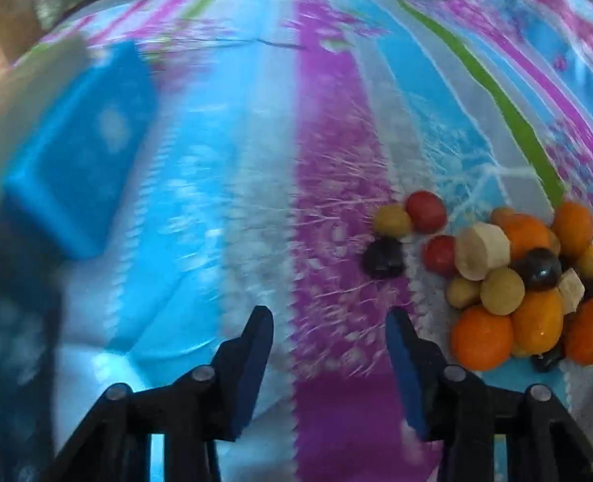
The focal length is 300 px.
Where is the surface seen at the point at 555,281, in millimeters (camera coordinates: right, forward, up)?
(120, 102, -18)

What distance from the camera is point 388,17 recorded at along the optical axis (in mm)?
371

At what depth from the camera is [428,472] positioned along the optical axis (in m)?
0.104

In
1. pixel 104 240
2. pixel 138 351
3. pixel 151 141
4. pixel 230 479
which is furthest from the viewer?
pixel 151 141

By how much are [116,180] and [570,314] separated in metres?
0.285

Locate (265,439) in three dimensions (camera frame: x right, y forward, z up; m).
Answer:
(-0.016, 0.115, -0.089)

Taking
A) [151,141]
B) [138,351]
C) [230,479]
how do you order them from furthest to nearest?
[151,141] > [138,351] > [230,479]

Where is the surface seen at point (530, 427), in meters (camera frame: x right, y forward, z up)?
(0.052, 0.043, -0.043)

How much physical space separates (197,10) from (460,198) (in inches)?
19.50

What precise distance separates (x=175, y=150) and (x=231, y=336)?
0.139 meters

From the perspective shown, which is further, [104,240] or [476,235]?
[104,240]

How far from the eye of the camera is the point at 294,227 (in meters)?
0.171

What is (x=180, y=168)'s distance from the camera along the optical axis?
0.625 ft

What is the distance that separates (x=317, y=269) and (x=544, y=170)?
23.8 cm

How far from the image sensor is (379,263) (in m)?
0.153

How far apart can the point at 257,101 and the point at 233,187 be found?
0.094m

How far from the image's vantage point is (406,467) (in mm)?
107

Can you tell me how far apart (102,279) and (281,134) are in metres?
0.154

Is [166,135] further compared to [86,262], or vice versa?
[166,135]

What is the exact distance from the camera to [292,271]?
0.517 feet

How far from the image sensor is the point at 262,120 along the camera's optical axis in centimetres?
21.7

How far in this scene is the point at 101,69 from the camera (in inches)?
5.45

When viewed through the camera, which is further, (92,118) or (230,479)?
(92,118)
